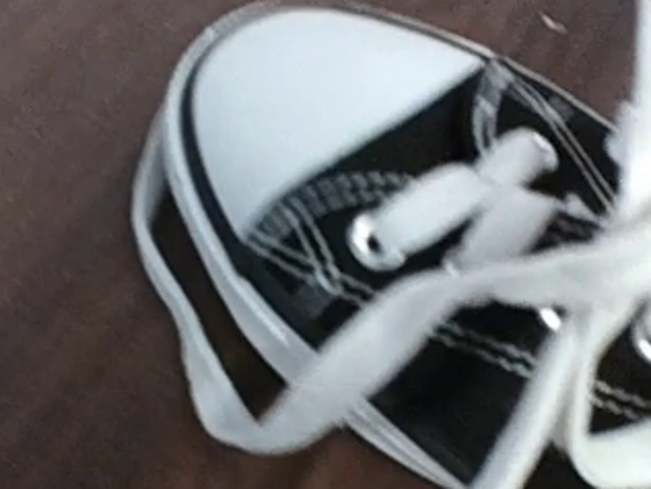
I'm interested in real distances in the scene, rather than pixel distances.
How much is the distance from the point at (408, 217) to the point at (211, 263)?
40 mm.
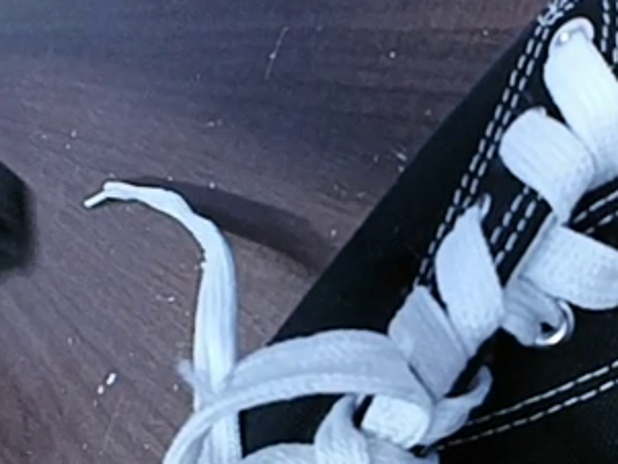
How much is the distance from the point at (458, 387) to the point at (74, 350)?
183 mm.
